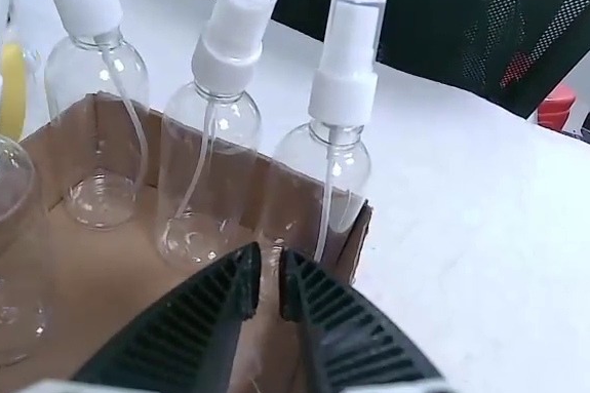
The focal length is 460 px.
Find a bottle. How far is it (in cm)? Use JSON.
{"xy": [212, 120], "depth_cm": 18.0}
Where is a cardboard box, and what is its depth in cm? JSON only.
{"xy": [112, 273], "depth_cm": 23.1}
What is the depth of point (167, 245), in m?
0.23
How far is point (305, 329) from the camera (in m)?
0.10
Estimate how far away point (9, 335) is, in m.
0.20
